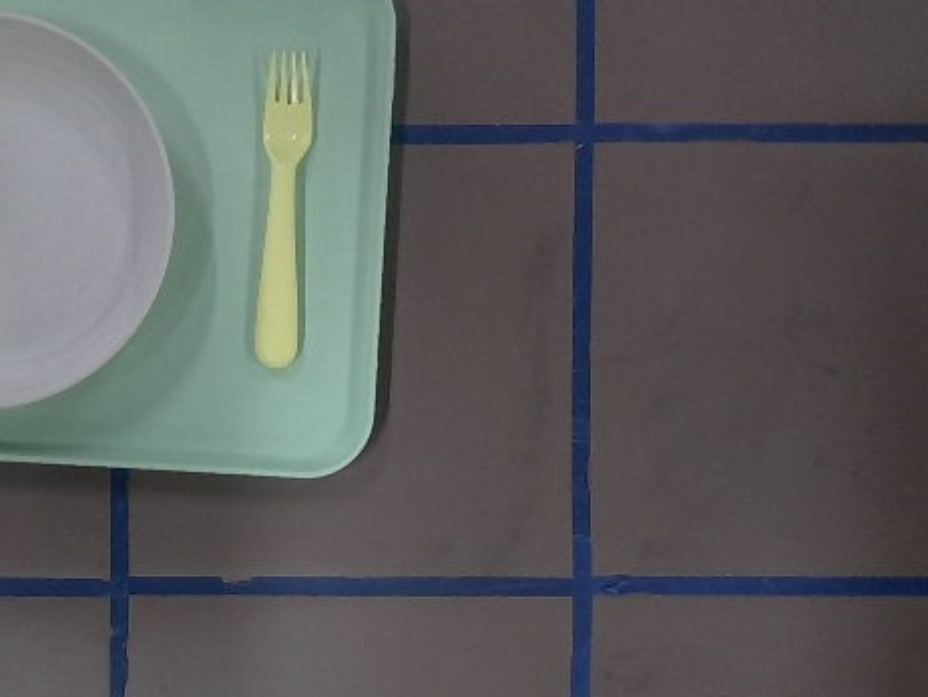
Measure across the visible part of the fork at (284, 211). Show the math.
Actual size ≈ 16.3 cm
Opposite edges: (278, 366), (291, 53)
Size in pixels = √((291 − 278)² + (366 − 53)²) = 313 px
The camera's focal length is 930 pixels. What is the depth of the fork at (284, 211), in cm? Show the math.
Distance from the camera = focal length × actual size ÷ size in pixels = 930 × 16.3 ÷ 313 = 48.4 cm
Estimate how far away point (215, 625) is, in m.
0.49
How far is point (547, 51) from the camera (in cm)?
48.5
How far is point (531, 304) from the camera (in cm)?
48.7
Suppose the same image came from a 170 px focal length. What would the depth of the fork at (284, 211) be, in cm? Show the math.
Distance from the camera = focal length × actual size ÷ size in pixels = 170 × 16.3 ÷ 313 = 8.9 cm
